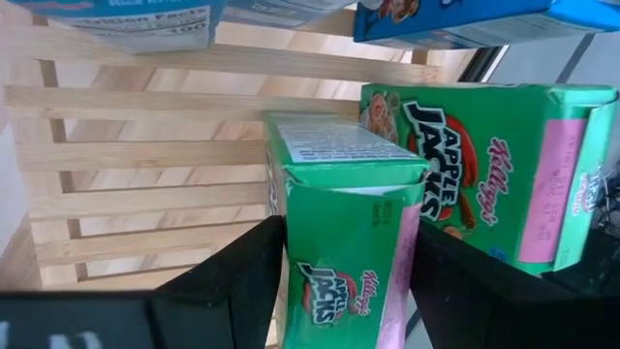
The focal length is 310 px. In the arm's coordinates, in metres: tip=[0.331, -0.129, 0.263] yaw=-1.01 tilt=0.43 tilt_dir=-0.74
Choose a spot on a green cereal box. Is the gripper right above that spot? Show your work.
Green cereal box: pixel (345, 180)
Where the gripper would land: (342, 229)
Gap right in the picture ~ -0.010 m
Gap up in the picture ~ 0.023 m
Picture right, in the arm's axes = (cos(yaw), sin(yaw)) = (cos(-1.01), sin(-1.01)) = (0.532, -0.847)
Picture up, in the arm's axes = (-sin(yaw), cos(yaw)) = (0.847, 0.532)
Move = gap right * picture right + gap up * picture up = -0.010 * (0.532, -0.847) + 0.023 * (0.847, 0.532) = (0.014, 0.021) m
Goal = tip + move = (0.331, -0.129) + (0.014, 0.021) = (0.345, -0.108) m
Length of the move = sqrt(0.014**2 + 0.021**2) = 0.025 m
Lined up (within 0.02 m)? 0.025 >= 0.02, so no
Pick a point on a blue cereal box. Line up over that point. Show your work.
Blue cereal box: pixel (424, 23)
Where the gripper would land: (342, 229)
Gap right in the picture ~ 0.055 m
Gap up in the picture ~ 0.076 m
Picture right, in the arm's axes = (cos(yaw), sin(yaw)) = (cos(-1.01), sin(-1.01)) = (0.532, -0.847)
Picture up, in the arm's axes = (-sin(yaw), cos(yaw)) = (0.847, 0.532)
Move = gap right * picture right + gap up * picture up = 0.055 * (0.532, -0.847) + 0.076 * (0.847, 0.532) = (0.094, -0.006) m
Goal = tip + move = (0.331, -0.129) + (0.094, -0.006) = (0.425, -0.135) m
Length of the move = sqrt(0.094**2 + (-0.006)**2) = 0.094 m
Lined up before moving (within 0.02 m)? 0.094 >= 0.02, so no
